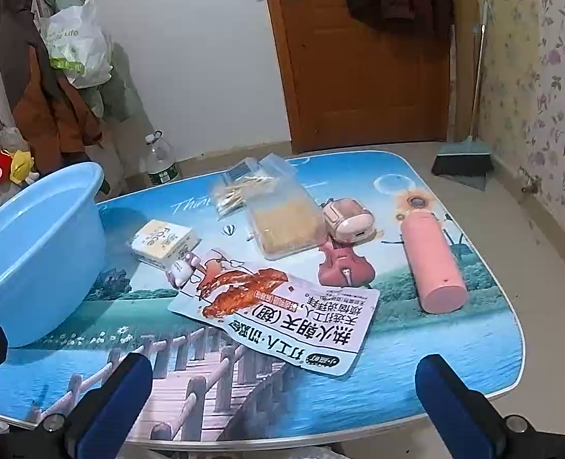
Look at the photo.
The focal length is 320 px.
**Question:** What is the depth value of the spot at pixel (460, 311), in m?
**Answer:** 0.206 meters

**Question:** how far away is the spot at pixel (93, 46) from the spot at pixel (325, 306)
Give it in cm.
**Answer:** 130.0 centimeters

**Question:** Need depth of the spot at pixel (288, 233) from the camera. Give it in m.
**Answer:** 0.295 meters

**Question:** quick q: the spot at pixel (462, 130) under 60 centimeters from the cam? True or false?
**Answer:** false

